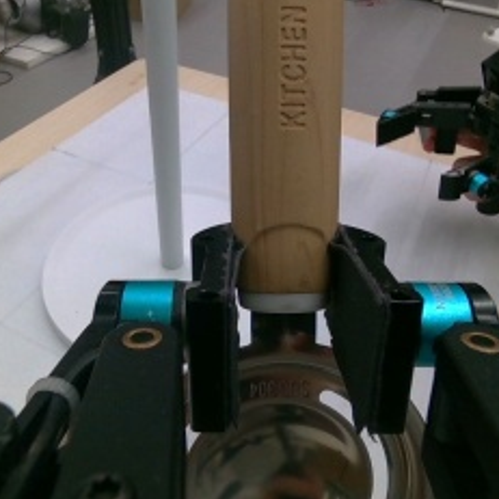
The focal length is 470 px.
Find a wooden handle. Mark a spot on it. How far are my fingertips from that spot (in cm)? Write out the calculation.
Where the fingertips would meet: pixel (277, 272), depth ≈ 11.4 cm
Wooden handle: pixel (284, 14), depth ≈ 9.1 cm
Ahead = object depth - fingertip depth = 9.1 - 11.4 = -2.3 cm
Right of the fingertips ≈ -0.1 cm
Down from the fingertips ≈ -5.2 cm
Distance = sqrt(ahead^2 + right^2 + down^2) = sqrt((-2.3)^2 + (-0.1)^2 + (-5.2)^2) = 5.7 cm
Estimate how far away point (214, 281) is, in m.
0.080
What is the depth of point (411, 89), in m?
2.096
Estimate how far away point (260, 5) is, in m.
0.091
